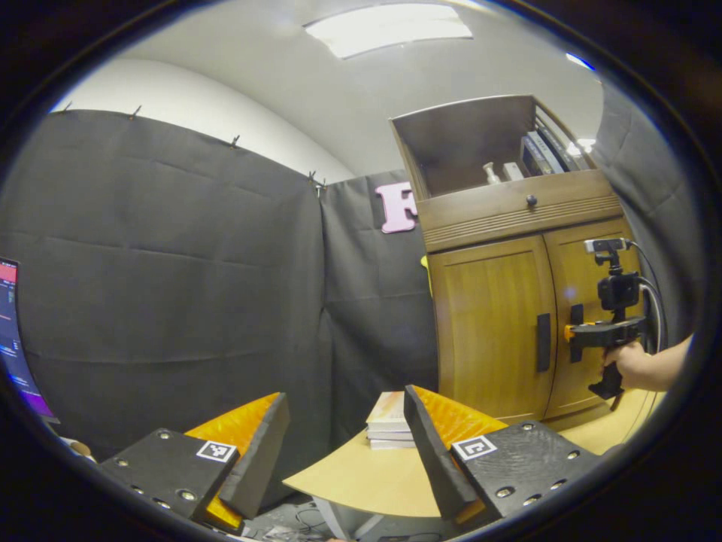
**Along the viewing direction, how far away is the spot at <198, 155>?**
The spot at <198, 155> sits about 101.7 cm away.

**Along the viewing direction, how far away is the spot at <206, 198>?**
The spot at <206, 198> sits about 101.6 cm away.

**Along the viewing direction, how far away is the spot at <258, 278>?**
The spot at <258, 278> sits about 113.4 cm away.

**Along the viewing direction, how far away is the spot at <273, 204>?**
The spot at <273, 204> sits about 138.3 cm away.

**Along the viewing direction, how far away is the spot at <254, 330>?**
The spot at <254, 330> sits about 101.3 cm away.

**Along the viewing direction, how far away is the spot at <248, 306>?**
The spot at <248, 306> sits about 103.6 cm away.

